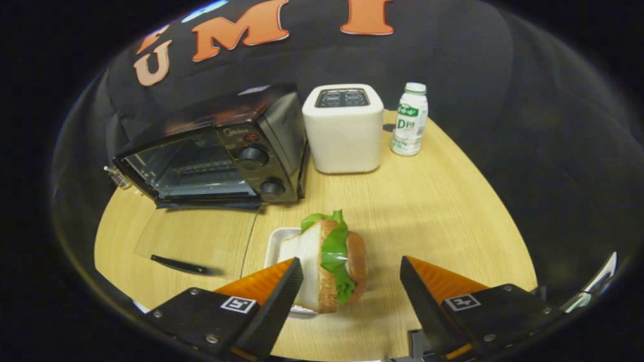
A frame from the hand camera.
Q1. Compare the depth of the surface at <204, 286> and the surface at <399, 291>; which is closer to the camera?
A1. The surface at <399, 291>.

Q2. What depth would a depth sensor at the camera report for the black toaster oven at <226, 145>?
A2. ~23.5 cm.

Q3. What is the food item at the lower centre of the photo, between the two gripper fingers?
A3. A sandwich

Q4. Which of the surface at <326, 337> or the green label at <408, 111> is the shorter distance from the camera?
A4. The surface at <326, 337>.

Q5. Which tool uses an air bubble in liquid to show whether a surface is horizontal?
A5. A spirit level

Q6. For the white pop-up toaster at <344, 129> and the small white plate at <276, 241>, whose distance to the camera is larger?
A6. The white pop-up toaster.

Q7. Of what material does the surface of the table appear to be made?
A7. Light-coloured wood

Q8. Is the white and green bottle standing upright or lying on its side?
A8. Standing upright

